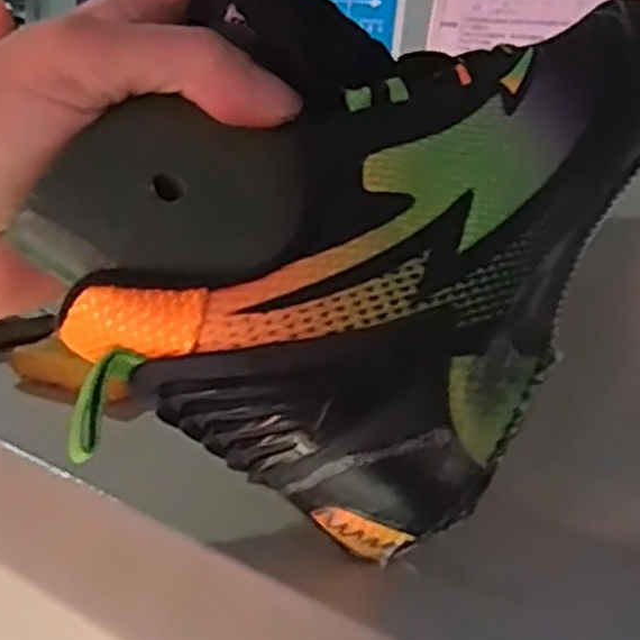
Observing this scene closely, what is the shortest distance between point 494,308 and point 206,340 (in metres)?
0.07

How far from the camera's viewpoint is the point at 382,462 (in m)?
0.18

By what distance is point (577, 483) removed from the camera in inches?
9.87

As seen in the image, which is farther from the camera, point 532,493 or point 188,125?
point 532,493

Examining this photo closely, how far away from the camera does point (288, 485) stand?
0.637ft

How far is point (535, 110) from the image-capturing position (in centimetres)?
24.3

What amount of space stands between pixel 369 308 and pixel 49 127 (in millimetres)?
86

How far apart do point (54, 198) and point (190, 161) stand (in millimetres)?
35

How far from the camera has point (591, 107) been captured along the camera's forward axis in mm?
252

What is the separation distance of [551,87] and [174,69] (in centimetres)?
11.8

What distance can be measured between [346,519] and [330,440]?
0.02 m

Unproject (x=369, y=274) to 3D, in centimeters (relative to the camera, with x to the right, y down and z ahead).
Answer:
(1.2, -1.1, 19.2)

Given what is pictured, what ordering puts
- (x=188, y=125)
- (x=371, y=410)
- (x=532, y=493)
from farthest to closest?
(x=532, y=493)
(x=188, y=125)
(x=371, y=410)

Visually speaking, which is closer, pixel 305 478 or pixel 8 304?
pixel 305 478

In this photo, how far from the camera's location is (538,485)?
24.8 centimetres

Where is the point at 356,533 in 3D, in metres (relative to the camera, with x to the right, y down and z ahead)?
(0.009, 0.050, 0.197)

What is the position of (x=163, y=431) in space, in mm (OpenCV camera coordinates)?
(-53, 37, 283)

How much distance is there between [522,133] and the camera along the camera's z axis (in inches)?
9.30

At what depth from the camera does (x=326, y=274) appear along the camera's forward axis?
19.0 cm

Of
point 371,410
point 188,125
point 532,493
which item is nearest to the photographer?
point 371,410

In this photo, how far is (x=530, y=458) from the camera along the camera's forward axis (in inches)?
10.13

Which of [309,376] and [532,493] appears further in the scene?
[532,493]

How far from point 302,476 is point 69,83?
0.10 metres
